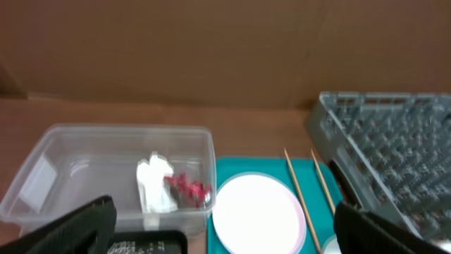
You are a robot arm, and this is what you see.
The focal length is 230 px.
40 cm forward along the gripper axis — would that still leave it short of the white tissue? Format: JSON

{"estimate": false}

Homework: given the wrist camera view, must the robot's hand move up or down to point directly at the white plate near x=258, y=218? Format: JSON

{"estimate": "down"}

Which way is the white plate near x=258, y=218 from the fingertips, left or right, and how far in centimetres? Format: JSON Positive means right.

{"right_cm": 6.6}

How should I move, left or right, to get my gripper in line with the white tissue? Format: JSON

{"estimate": "left"}

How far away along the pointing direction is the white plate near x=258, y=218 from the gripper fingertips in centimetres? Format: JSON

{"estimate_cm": 26.6}

